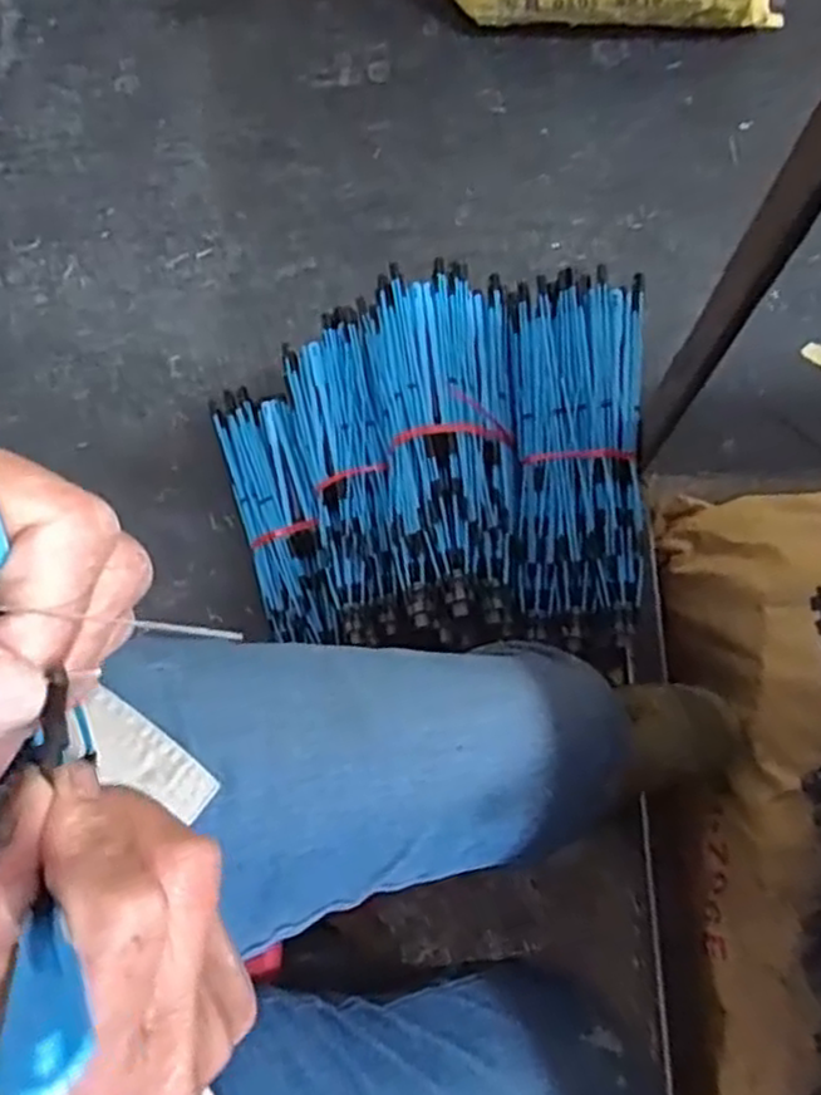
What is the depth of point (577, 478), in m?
0.714
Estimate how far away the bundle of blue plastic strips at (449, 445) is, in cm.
78.5
